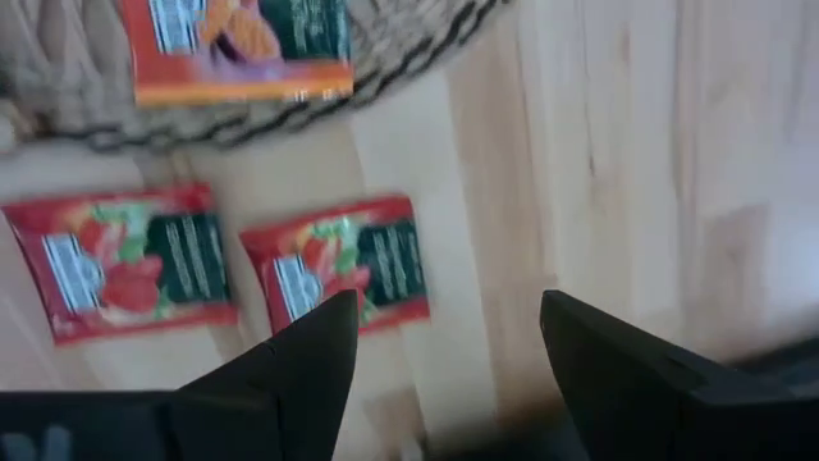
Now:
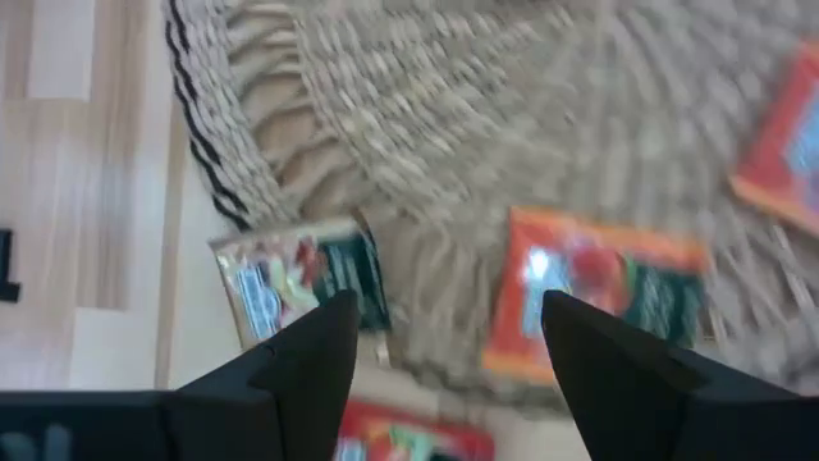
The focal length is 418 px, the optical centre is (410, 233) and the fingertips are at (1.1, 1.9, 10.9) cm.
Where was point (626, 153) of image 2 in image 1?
out of view
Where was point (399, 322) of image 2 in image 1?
[29, 85]
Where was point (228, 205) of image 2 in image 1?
out of view
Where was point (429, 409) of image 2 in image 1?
[130, 179]
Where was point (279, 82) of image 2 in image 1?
out of view
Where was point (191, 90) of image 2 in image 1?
out of view
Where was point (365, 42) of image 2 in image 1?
out of view
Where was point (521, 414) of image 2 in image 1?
[218, 146]
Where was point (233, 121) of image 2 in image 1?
out of view
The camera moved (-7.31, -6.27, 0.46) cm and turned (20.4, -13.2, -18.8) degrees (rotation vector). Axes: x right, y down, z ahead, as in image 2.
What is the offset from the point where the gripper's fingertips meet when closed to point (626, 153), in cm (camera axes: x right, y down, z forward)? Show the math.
In image 1: out of view, so can't triangulate
Estimated depth ≈ 16.4 cm
Right of the camera = (x - centre x) · depth / focal length = (626 - 410) · 16.4 / 418 = 8.5 cm
Down from the camera = (y - centre y) · depth / focal length = (153 - 233) · 16.4 / 418 = -3.1 cm
Offset = (right, down, depth) - fingertips = (8.5, -3.1, 16.4) - (1.1, 1.9, 10.9) = (7.4, -5.0, 5.5) cm
Between the fingers? no
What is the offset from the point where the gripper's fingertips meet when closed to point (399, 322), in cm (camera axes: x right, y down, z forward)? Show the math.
In image 1: (29, 85)
Lens distortion: small
Corrected for the turn = (29, 85) rotated by (-20.4, 13.2, 18.8) degrees = (228, 172)
Disparity in x = 228 - 399 = -171 px
Pixels from centre = 228 - 410 = -182 px
Depth = (focal length · move right - pixels from centre · move ahead) / disparity = (418 · (-7.31) - (-182) · 0.46) / (-171) = (-3055.58 - (-83.72)) / (-171) = -2971.86 / (-171) = 17.4 cm
Right of the camera = (x - centre x) · depth / focal length = (399 - 410) · 17.4 / 418 = -0.5 cm
Down from the camera = (y - centre y) · depth / focal length = (322 - 233) · 17.4 / 418 = 3.7 cm
Offset = (right, down, depth) - fingertips = (-0.5, 3.7, 17.4) - (1.1, 1.9, 10.9) = (-1.6, 1.8, 6.5) cm
Between the fingers? no
